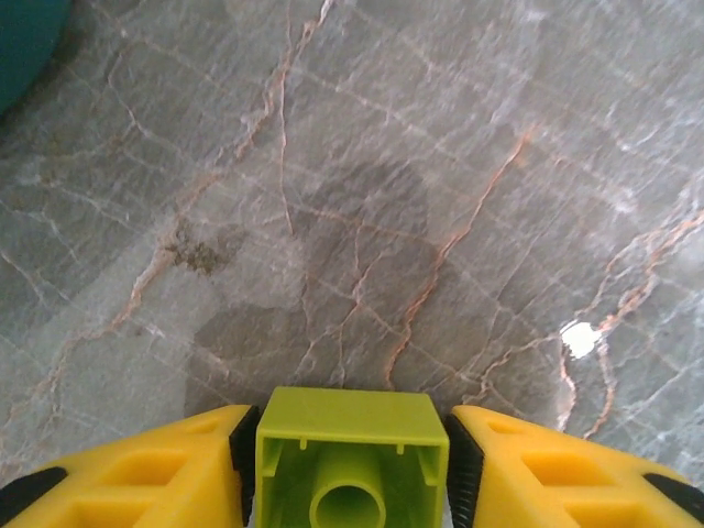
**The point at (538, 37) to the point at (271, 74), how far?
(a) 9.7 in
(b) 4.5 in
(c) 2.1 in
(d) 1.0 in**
(c) 2.1 in

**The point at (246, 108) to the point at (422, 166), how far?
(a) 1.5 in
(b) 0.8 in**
(a) 1.5 in

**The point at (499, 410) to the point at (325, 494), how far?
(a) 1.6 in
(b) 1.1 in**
(a) 1.6 in

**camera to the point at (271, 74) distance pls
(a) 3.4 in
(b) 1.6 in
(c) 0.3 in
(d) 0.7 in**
(a) 3.4 in

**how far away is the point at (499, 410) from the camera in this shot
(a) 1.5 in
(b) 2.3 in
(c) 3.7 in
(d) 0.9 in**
(c) 3.7 in

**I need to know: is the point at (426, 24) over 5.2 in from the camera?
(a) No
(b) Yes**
(a) No

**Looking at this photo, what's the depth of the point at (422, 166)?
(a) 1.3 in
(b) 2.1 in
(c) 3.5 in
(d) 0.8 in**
(c) 3.5 in

